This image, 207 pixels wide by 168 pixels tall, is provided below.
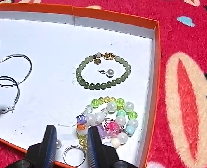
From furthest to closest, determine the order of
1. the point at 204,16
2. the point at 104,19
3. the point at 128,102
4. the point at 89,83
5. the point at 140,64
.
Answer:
the point at 204,16, the point at 104,19, the point at 140,64, the point at 89,83, the point at 128,102

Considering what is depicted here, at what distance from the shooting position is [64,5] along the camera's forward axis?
228 mm

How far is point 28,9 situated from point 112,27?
0.13m

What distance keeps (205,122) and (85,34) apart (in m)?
0.18

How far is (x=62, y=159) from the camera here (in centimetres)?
13.6

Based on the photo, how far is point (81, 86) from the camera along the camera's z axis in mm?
181

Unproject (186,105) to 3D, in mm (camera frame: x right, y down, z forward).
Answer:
(88, 22, 174)

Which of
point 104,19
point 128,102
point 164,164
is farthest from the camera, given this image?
point 104,19

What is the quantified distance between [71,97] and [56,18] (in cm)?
13.4

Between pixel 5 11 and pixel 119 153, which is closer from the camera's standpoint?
pixel 119 153

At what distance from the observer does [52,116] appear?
15.9 cm

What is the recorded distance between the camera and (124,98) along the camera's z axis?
0.17m

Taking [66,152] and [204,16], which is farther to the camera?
[204,16]

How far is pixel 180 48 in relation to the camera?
0.736ft

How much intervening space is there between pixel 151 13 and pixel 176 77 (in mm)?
133

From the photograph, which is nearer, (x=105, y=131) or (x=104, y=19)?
(x=105, y=131)

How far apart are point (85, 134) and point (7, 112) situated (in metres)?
0.08

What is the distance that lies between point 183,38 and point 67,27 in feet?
0.55

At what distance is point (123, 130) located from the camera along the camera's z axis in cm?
14.9

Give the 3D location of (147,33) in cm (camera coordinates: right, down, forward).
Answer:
(6.1, -6.6, 22.7)

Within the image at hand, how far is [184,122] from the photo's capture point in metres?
0.16

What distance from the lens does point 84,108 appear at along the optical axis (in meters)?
0.17

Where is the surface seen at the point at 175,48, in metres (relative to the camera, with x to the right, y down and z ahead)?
(0.097, -0.046, 0.224)
